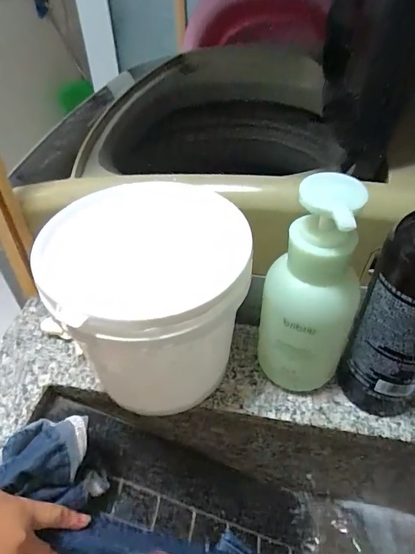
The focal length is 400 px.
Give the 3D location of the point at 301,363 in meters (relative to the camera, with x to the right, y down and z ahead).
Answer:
(0.079, 0.072, 0.332)

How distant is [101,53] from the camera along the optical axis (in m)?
1.035

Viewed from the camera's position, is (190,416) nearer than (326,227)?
No

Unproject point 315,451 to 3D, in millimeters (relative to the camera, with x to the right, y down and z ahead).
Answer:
(108, 173, 393)

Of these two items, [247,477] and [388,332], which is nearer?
[388,332]

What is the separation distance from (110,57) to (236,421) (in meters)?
1.006

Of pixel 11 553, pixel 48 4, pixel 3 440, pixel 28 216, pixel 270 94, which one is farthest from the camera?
pixel 48 4

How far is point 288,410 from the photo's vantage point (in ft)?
1.181

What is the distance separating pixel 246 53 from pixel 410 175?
1.289 feet

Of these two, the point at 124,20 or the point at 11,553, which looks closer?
the point at 11,553

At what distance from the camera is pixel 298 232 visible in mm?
281

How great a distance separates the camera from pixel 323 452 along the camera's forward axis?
1.284 feet

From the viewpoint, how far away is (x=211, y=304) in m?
0.259

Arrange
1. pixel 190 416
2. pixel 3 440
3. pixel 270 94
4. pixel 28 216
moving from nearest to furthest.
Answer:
pixel 3 440 → pixel 190 416 → pixel 28 216 → pixel 270 94

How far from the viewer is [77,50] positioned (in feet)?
5.290

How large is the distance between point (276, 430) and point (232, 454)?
8.4 cm

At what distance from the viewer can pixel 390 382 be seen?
0.319 m

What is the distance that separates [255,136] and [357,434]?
585 mm

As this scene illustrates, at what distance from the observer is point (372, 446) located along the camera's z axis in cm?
36.4

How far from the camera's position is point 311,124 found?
2.371 feet

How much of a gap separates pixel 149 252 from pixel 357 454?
0.281m

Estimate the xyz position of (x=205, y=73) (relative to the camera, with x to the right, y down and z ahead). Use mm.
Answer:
(-3, -334, 648)

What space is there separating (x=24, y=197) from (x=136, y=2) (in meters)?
0.673
